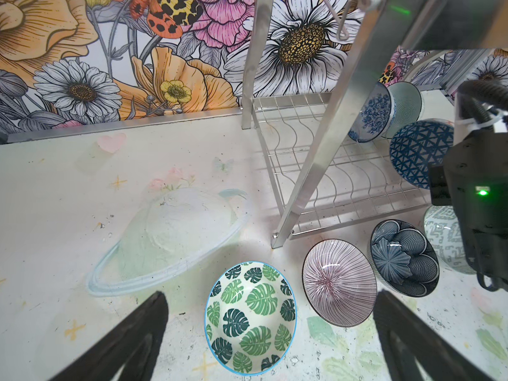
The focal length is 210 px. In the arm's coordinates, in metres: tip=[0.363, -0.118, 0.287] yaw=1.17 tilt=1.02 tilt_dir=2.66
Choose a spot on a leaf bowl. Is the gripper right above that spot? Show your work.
Leaf bowl: pixel (251, 308)
Going straight down, the gripper lands at: (249, 318)
Offset right in the image ~ 0.002 m
Offset up in the image ~ 0.013 m
Image right, in the arm's axes = (cos(yaw), sin(yaw)) = (cos(1.17), sin(1.17)) = (0.390, 0.921)
Image up, in the arm's axes = (-sin(yaw), cos(yaw)) = (-0.921, 0.390)
Move = offset right * image right + offset up * image up = 0.002 * (0.390, 0.921) + 0.013 * (-0.921, 0.390) = (-0.011, 0.007) m
Goal = tip + move = (0.363, -0.118) + (-0.011, 0.007) = (0.352, -0.111) m
Length of the move = sqrt((-0.011)**2 + 0.007**2) = 0.013 m
Lined up (within 0.02 m)? 0.013 < 0.02, so yes
